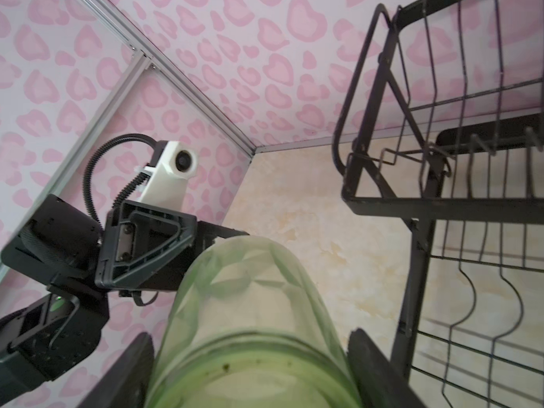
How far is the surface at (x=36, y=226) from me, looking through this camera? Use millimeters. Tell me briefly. From where the picture was taken, the surface at (x=36, y=226) is about 219 mm away.
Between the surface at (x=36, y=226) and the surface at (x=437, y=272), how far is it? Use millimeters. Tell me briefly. The estimated distance from the surface at (x=36, y=226) to the surface at (x=437, y=272) is 458 mm.
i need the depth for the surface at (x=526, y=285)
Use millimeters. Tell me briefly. The surface at (x=526, y=285) lies at roughly 304 mm from the camera.
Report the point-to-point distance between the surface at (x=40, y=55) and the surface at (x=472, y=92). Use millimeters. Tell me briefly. From the surface at (x=40, y=55) to the surface at (x=472, y=92) it is 813 mm.
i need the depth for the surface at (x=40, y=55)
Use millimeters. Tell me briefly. The estimated depth of the surface at (x=40, y=55) from the camera is 508 mm.
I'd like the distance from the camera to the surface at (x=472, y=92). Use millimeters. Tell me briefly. In this image, the depth of the surface at (x=472, y=92) is roughly 431 mm.
